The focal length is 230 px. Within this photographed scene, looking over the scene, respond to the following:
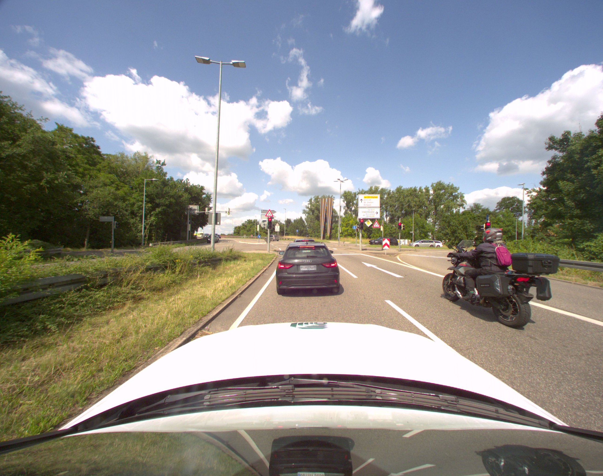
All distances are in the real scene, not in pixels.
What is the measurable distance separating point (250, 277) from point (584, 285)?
38.0 feet

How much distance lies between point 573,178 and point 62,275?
1169 inches

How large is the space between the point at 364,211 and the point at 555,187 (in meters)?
17.9

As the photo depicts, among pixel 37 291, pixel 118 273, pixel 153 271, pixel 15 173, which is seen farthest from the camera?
pixel 15 173

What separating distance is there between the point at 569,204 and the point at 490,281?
22159 mm

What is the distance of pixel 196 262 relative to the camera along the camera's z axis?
790cm

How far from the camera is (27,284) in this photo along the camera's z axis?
10.3 feet

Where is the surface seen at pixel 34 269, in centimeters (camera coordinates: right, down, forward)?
(-368, 44, 306)

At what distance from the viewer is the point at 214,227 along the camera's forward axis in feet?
36.3

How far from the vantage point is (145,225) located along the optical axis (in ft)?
105

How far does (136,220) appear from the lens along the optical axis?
1433 inches

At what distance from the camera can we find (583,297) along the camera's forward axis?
597cm

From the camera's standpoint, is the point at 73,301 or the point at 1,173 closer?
the point at 73,301

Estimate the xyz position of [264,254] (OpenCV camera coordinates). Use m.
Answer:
(-3.36, 1.47, 18.37)

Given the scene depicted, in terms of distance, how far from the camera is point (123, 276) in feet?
16.1

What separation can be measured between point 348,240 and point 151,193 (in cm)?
4136

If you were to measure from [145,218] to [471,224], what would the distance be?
287ft

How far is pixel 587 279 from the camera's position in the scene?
8.39 m

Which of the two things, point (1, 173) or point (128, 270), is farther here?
point (1, 173)

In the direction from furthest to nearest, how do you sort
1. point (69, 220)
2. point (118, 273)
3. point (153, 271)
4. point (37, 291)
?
point (69, 220)
point (153, 271)
point (118, 273)
point (37, 291)

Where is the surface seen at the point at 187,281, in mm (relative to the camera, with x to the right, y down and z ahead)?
(-3426, 1281, 6526)

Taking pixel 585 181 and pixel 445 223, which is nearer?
pixel 585 181

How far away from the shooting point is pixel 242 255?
14.8 meters
